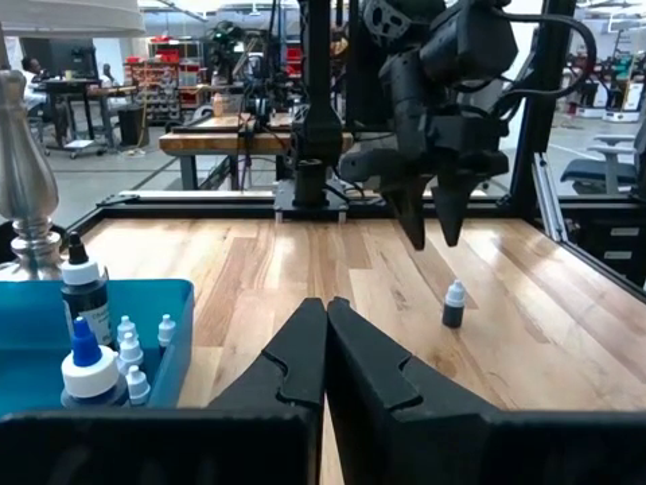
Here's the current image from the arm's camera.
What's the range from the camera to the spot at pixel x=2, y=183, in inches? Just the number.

16.8

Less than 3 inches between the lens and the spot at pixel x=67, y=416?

Yes

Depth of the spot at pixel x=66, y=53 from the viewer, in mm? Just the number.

4685

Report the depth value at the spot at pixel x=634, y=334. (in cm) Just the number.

45.2

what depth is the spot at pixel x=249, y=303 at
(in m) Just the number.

0.504

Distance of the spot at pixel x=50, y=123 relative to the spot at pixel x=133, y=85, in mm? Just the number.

1171

